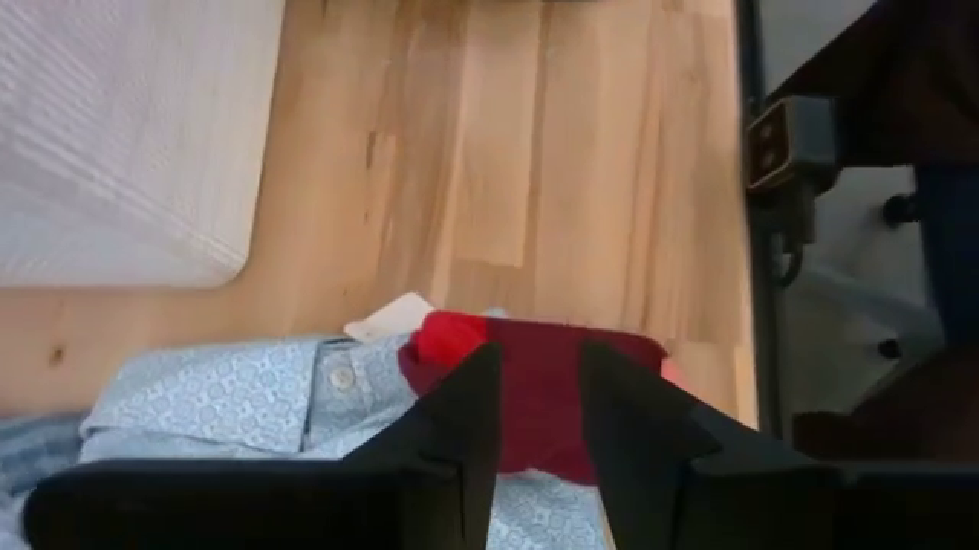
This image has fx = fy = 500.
### Which way should you move, and how far in each direction, so you point directly at the patterned garment at <216, 402>?
[a] 13.8 cm to the right / 7.5 cm up
[b] 13.8 cm to the left / 7.5 cm down
[c] 13.8 cm to the left / 7.5 cm up
[d] 13.8 cm to the right / 7.5 cm down
[b]

### From the fingertips, how far forward (along the gripper axis) is the white tag?
[a] 8.1 cm
[b] 15.8 cm
[b]

### gripper to the white tag: go left or go right?
[a] left
[b] right
[a]

### Along the gripper's axis, how far is the patterned garment at <216, 402> ahead of the jaws?
[a] 5.4 cm
[b] 9.6 cm
[b]

